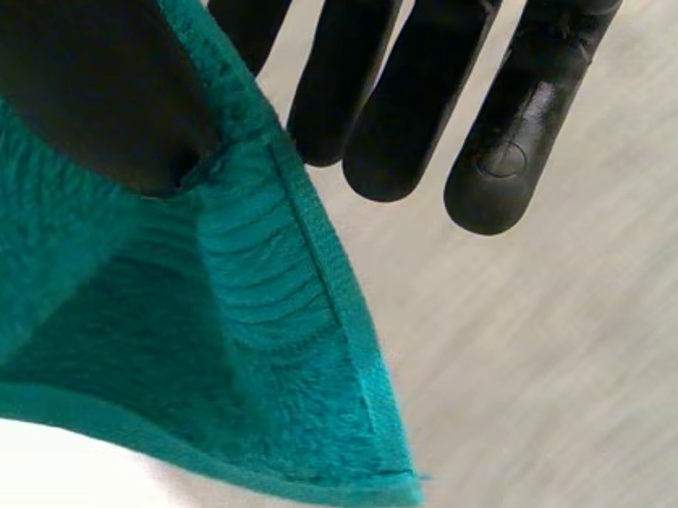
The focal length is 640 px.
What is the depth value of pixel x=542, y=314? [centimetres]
around 55.1 centimetres
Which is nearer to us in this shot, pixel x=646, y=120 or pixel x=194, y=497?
pixel x=646, y=120
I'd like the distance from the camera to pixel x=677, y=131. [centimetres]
around 52.3 centimetres
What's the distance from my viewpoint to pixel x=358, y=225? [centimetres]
around 56.6 centimetres
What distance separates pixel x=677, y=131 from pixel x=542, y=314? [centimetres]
around 18.1 centimetres
